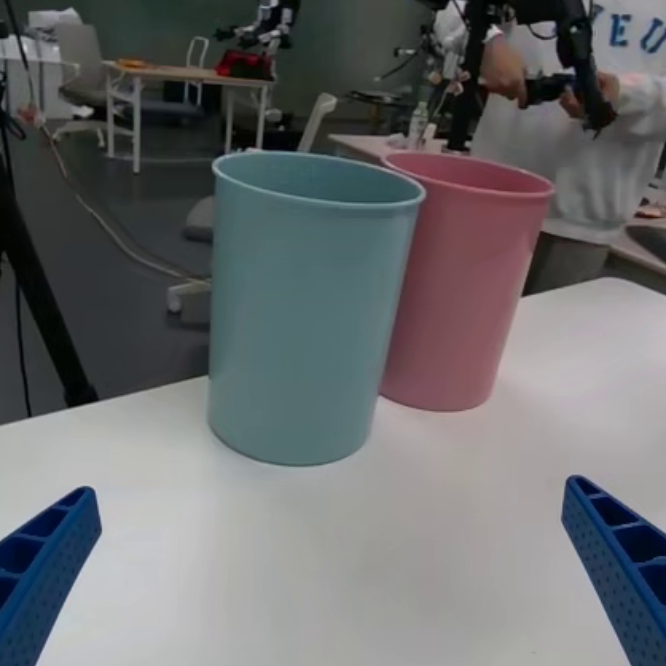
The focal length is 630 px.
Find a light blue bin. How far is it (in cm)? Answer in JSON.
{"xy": [306, 279], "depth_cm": 38.6}
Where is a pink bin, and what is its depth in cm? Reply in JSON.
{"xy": [474, 241], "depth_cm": 48.7}
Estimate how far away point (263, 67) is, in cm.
398.1
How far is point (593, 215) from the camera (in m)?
1.149
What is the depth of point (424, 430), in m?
0.532
